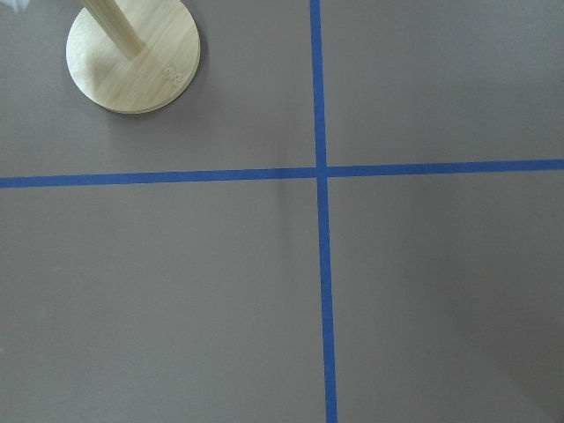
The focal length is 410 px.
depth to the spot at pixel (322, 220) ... 15 in
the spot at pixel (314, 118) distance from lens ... 16 in
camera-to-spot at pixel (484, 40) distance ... 16 in
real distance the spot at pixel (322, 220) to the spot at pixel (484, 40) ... 9 in
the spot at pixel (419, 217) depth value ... 15 in
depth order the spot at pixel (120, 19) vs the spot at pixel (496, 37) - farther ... the spot at pixel (496, 37)
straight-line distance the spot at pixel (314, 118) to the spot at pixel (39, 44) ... 11 in
